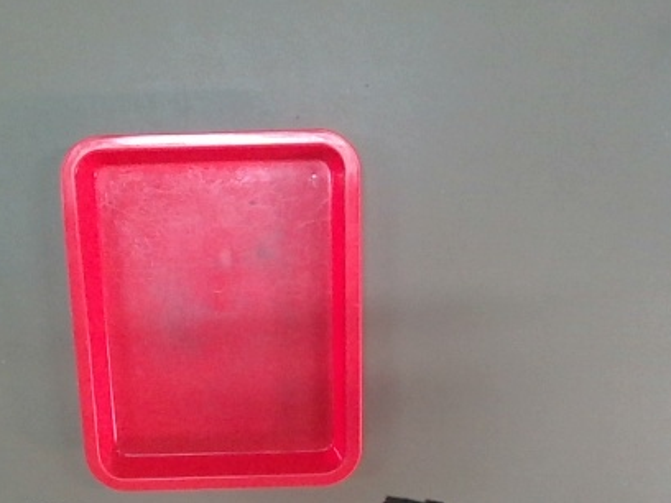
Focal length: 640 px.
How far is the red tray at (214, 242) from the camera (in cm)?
59.8
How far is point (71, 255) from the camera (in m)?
0.573
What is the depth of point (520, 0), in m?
0.557
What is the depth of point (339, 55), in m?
0.566
